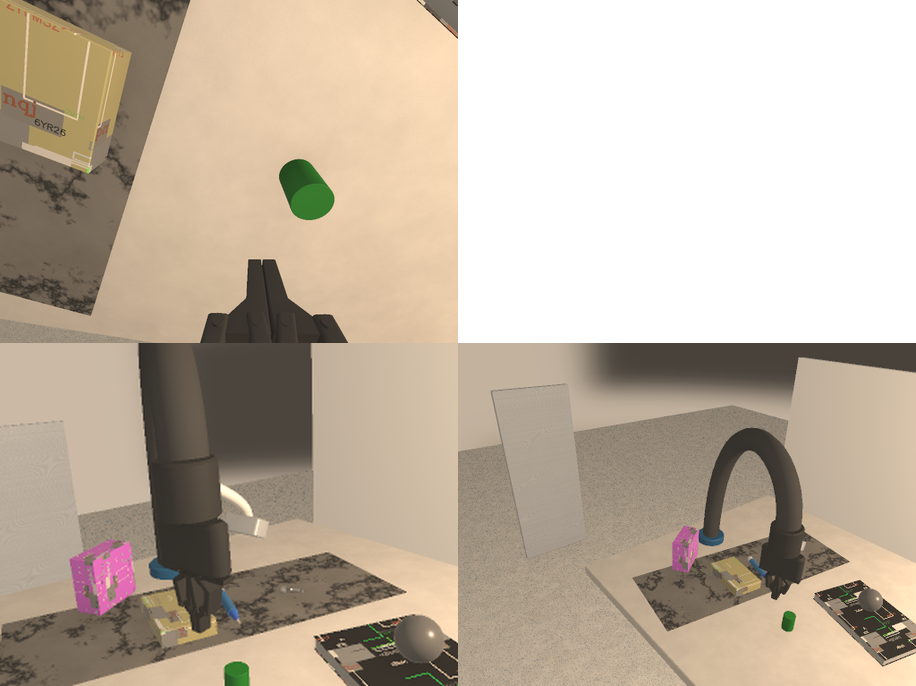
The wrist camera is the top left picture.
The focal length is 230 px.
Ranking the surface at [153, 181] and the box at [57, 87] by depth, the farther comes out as the surface at [153, 181].
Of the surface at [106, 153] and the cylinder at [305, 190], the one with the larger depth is the surface at [106, 153].
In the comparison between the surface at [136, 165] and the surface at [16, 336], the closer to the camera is the surface at [136, 165].
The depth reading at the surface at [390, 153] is 17.9 cm.
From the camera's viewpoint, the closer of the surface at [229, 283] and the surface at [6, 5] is the surface at [6, 5].
